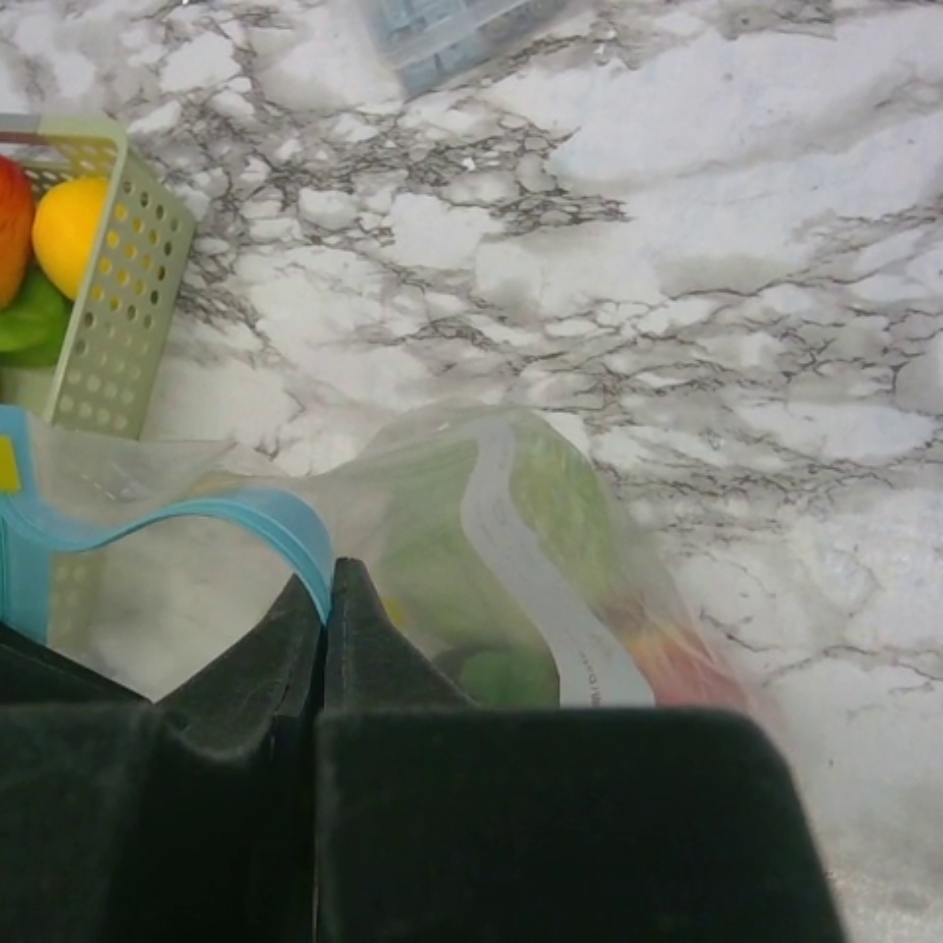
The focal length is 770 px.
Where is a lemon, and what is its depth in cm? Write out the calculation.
Location: (71, 207)
Edges: (49, 277), (82, 178)
Span in the image = sqrt((82 - 49)^2 + (277 - 178)^2) = 104 px
Actual span: about 5.8 cm
Distance = focal length * actual span / span in the image = 770 * 5.8 / 104 = 42.9 cm
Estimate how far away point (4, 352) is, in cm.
46.6
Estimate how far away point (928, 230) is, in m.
0.332
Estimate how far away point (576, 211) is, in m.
0.388
